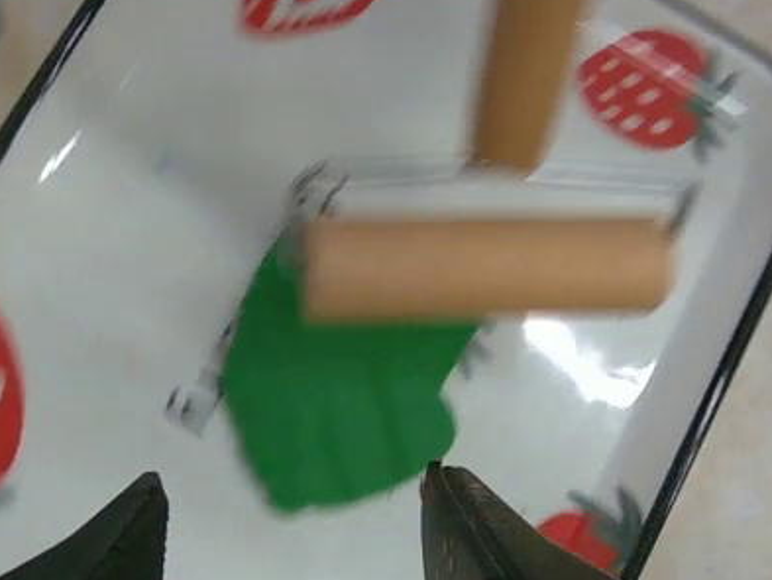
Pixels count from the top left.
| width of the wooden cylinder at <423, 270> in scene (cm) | 2.7 |
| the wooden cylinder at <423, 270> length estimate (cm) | 10.5 |
